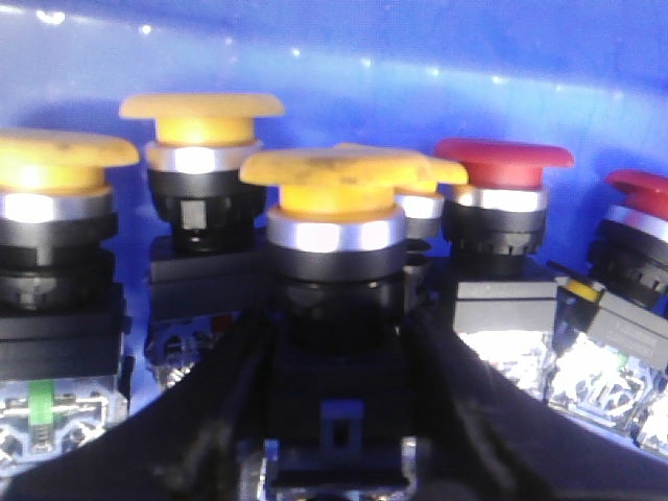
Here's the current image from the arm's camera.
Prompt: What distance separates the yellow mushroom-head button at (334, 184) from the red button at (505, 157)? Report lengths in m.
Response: Roughly 0.064 m

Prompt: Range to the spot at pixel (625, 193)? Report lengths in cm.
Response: Roughly 16.8 cm

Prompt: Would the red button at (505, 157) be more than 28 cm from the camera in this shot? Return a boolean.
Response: False

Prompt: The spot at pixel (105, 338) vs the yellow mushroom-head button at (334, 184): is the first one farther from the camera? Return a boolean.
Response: True

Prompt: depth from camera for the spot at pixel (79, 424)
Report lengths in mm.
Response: Roughly 122 mm

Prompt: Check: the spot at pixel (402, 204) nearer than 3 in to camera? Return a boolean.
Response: False

